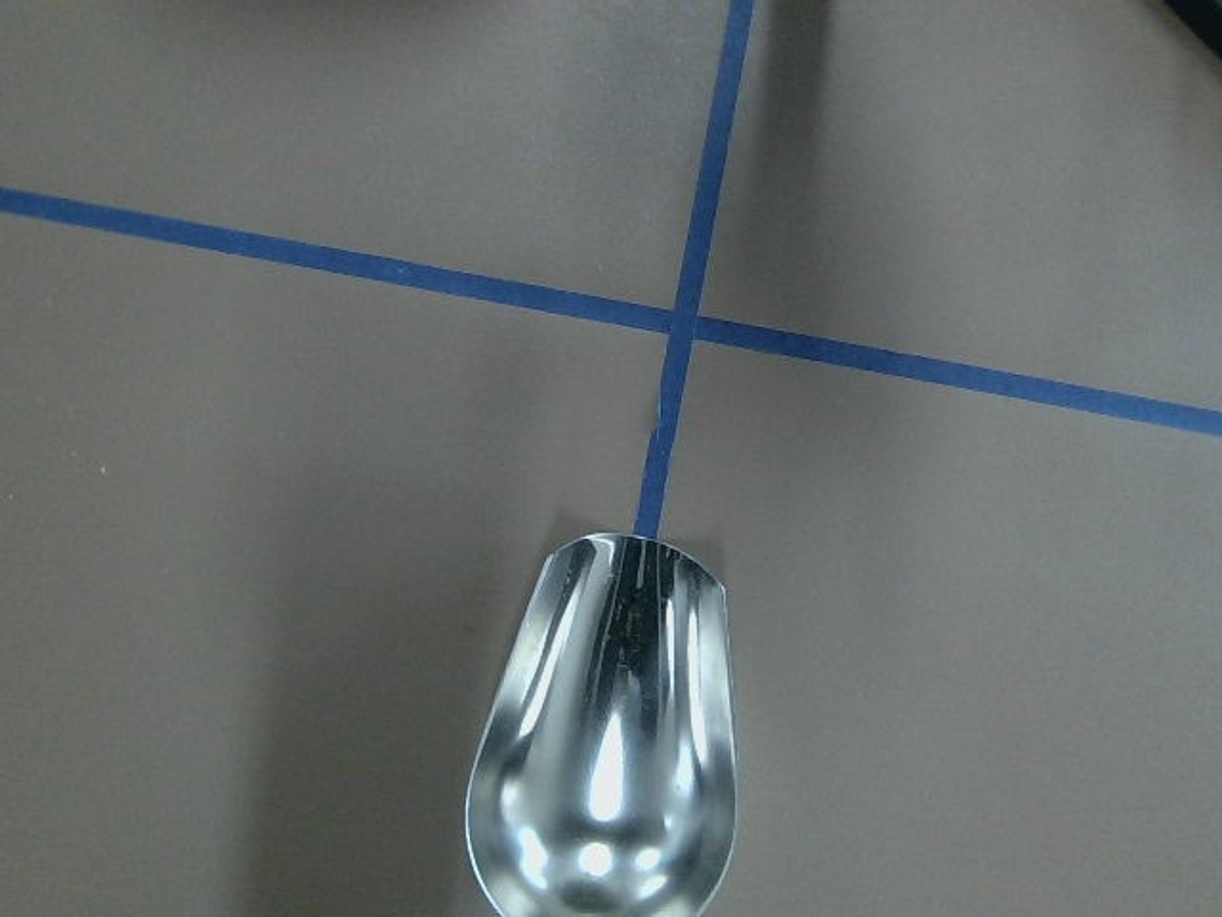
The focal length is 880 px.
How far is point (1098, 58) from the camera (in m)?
0.37
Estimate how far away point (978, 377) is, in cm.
36.3
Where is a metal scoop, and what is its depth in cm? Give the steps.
Position in the image: (600, 793)
Endpoints: (487, 725), (732, 725)
Apparent span = 732 - 487 = 245 px
Actual span ≈ 9.2 cm
Depth = focal length · actual span / apparent span = 880 · 9.2 / 245 = 33.0 cm
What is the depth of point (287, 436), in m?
0.36
